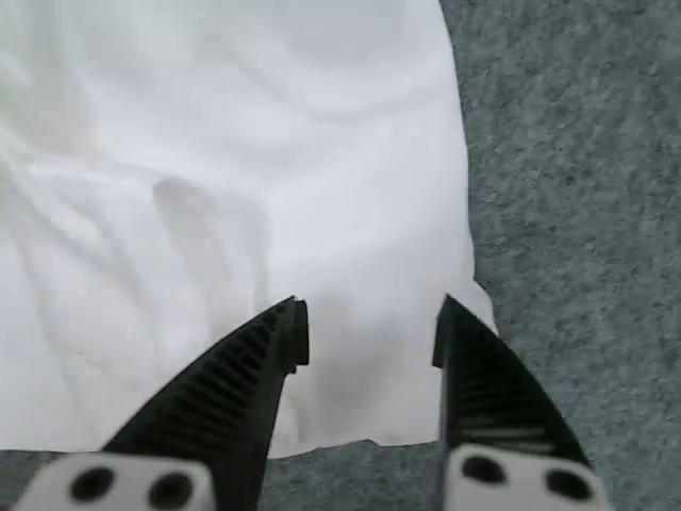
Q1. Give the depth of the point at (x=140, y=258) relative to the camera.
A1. 16.2 cm

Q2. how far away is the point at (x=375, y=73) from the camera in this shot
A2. 15.8 cm

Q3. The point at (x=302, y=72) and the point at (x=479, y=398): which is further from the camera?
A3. The point at (x=302, y=72)

